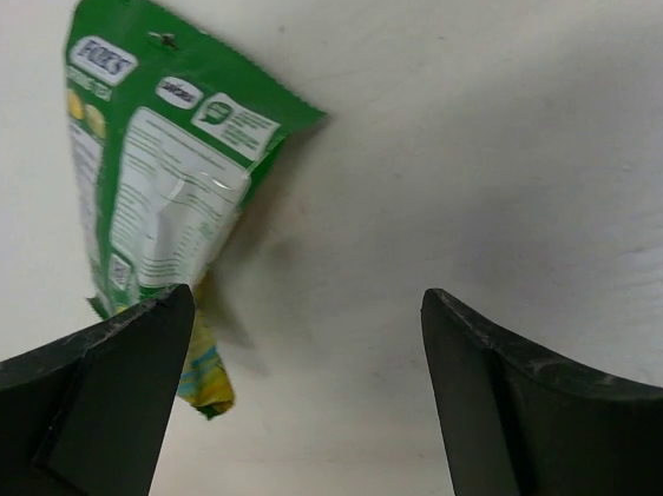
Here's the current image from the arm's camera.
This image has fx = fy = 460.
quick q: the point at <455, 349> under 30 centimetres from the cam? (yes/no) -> yes
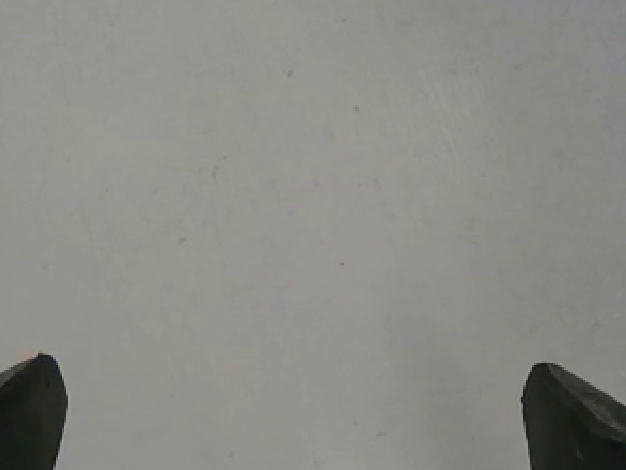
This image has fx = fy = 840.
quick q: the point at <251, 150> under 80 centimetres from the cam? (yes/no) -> yes
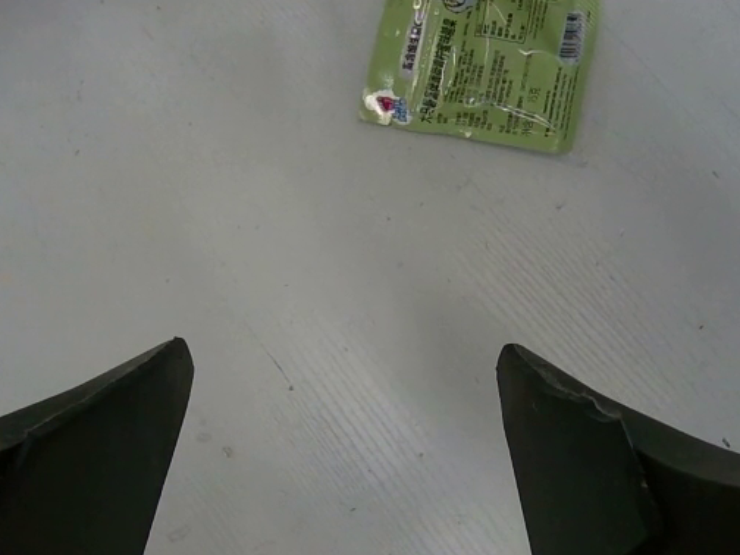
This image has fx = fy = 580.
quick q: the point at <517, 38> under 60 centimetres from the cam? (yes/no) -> yes
